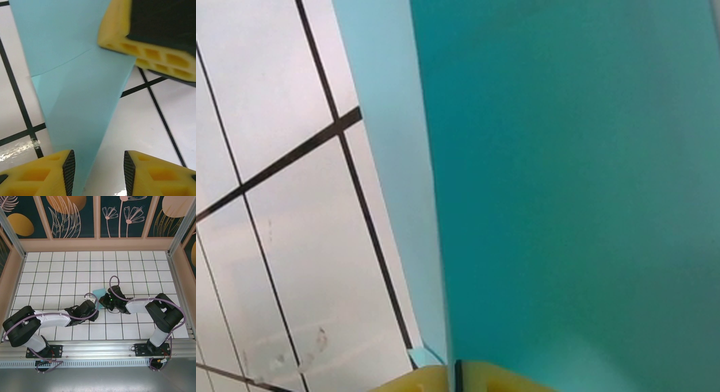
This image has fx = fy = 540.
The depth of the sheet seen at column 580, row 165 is 9.5 centimeters.
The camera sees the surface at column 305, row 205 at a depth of 19.2 centimeters.
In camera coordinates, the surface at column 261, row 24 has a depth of 18.2 centimeters.
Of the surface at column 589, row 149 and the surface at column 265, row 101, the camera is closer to the surface at column 589, row 149.
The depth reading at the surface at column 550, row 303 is 10.8 centimeters.
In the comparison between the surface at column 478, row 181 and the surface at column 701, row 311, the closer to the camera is the surface at column 701, row 311.
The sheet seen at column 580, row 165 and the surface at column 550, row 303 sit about 3.0 centimeters from each other.
